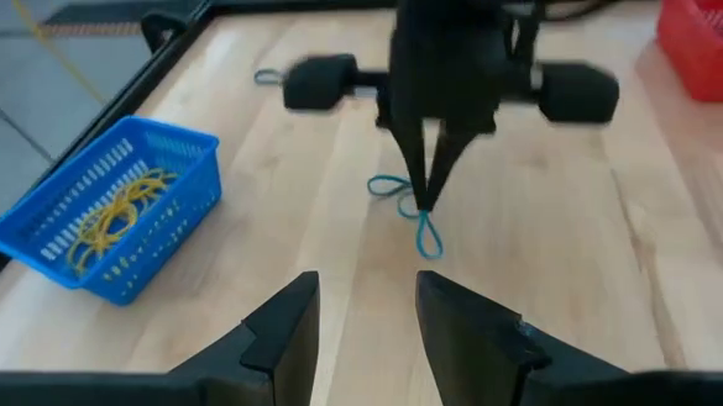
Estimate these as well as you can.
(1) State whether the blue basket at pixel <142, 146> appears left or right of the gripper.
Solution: left
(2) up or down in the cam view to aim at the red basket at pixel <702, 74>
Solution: up
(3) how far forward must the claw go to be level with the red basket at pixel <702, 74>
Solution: 10.4 in
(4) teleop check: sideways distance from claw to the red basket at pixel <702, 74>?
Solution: 12.0 in right
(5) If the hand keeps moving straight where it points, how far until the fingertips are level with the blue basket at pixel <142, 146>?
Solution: 10.8 in
